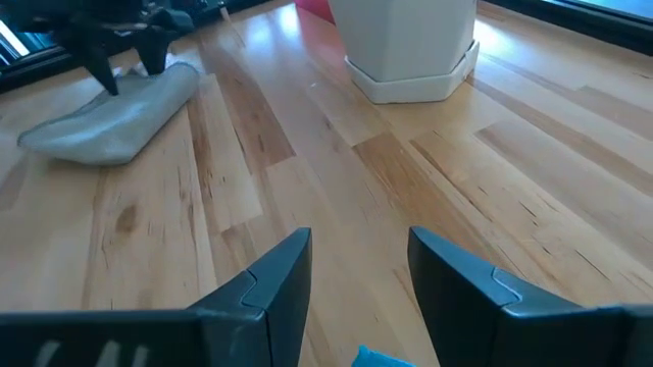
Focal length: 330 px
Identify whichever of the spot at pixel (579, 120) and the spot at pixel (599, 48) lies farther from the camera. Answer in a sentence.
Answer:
The spot at pixel (599, 48), it's more distant.
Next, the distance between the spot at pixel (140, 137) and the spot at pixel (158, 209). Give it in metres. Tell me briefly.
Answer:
0.11 meters
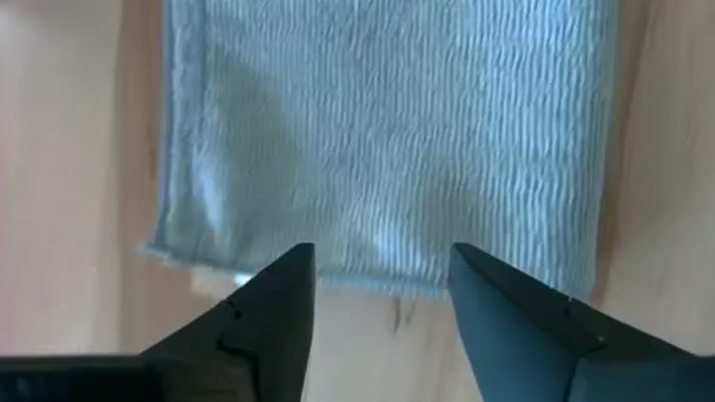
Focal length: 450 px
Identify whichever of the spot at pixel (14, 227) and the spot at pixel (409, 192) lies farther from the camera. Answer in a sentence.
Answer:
The spot at pixel (14, 227), it's more distant.
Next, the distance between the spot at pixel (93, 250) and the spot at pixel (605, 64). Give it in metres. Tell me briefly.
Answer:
0.21 meters
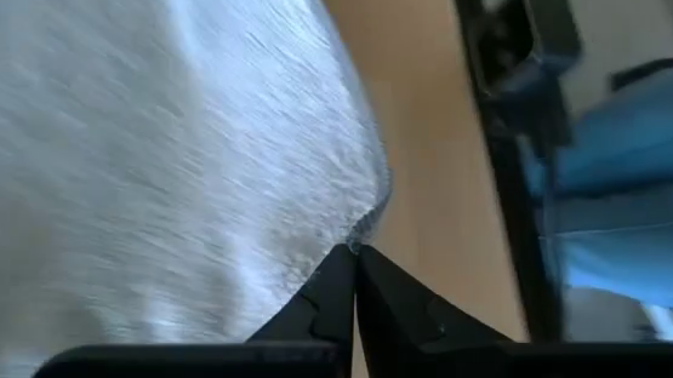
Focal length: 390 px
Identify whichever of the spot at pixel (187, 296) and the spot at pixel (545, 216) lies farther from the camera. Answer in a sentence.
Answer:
The spot at pixel (545, 216), it's more distant.
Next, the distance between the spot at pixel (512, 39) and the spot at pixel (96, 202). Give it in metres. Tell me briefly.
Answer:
0.22 meters
